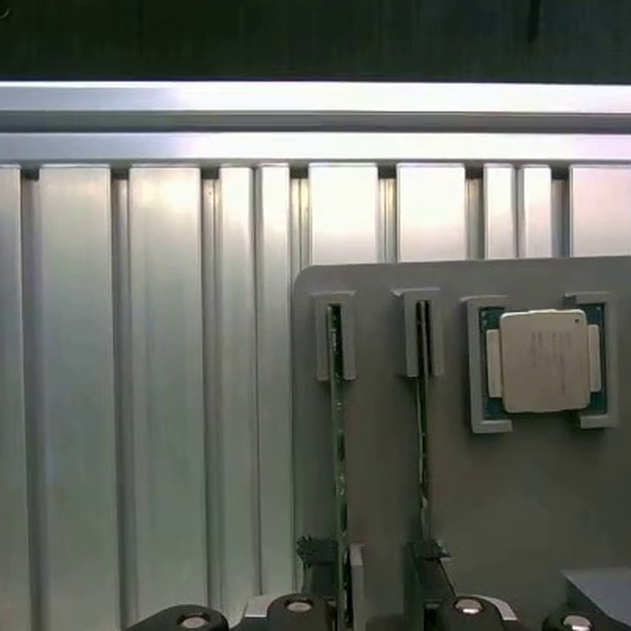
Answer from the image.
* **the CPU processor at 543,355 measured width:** 3.7 centimeters
